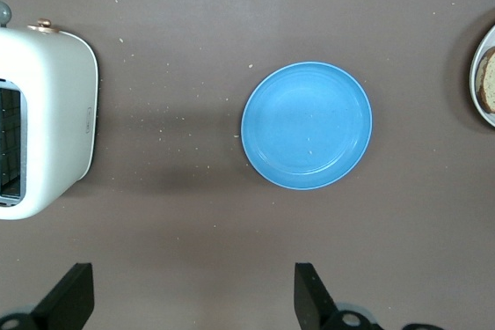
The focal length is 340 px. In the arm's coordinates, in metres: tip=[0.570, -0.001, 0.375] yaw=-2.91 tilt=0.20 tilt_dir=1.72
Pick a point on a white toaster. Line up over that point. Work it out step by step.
White toaster: pixel (51, 116)
Going straight down, the gripper lands at: (213, 111)
Offset right in the picture: about -0.179 m
Offset up in the picture: about 0.027 m
Picture right, in the arm's axes = (cos(yaw), sin(yaw)) = (cos(-2.91), sin(-2.91)) = (-0.973, -0.230)
Picture up, in the arm's axes = (-sin(yaw), cos(yaw)) = (0.230, -0.973)
Move = offset right * picture right + offset up * picture up = -0.179 * (-0.973, -0.230) + 0.027 * (0.230, -0.973) = (0.180, 0.015) m
Goal = tip + move = (0.570, -0.001) + (0.180, 0.015) = (0.750, 0.014) m
Distance to move = sqrt(0.180^2 + 0.015^2) = 0.181 m
Already lined up (within 0.02 m)? 0.181 >= 0.02, so no
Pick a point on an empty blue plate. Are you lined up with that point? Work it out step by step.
Empty blue plate: pixel (307, 125)
Going straight down, the gripper lands at: (213, 111)
Offset right in the picture: about 0.146 m
Offset up in the picture: about -0.024 m
Picture right, in the arm's axes = (cos(yaw), sin(yaw)) = (cos(-2.91), sin(-2.91)) = (-0.973, -0.230)
Picture up, in the arm's axes = (-sin(yaw), cos(yaw)) = (0.230, -0.973)
Move = offset right * picture right + offset up * picture up = 0.146 * (-0.973, -0.230) + (-0.024) * (0.230, -0.973) = (-0.148, -0.010) m
Goal = tip + move = (0.570, -0.001) + (-0.148, -0.010) = (0.422, -0.011) m
Distance to move = sqrt((-0.148)^2 + (-0.010)^2) = 0.148 m
Lined up (within 0.02 m)? 0.148 >= 0.02, so no
